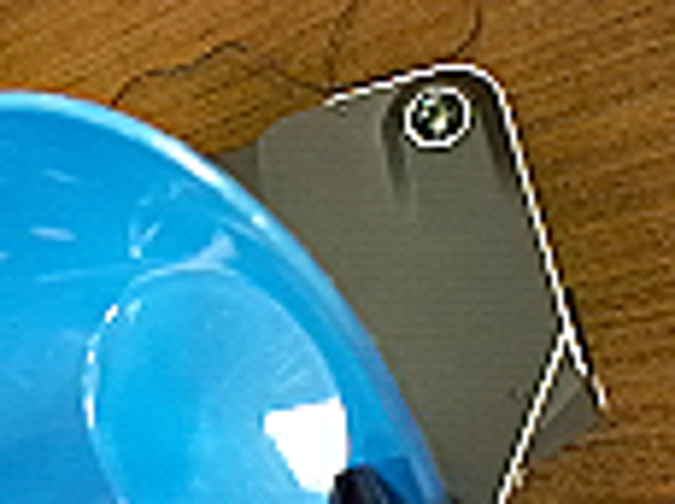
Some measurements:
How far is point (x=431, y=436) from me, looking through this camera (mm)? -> ~415 millimetres.
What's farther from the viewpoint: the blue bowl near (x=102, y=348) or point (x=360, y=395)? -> The blue bowl near (x=102, y=348).
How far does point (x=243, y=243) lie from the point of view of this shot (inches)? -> ~5.9 inches.
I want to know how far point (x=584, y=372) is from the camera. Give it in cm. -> ~42.0 centimetres.
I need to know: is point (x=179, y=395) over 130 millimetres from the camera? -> Yes.
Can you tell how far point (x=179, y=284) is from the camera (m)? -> ~0.179 metres.
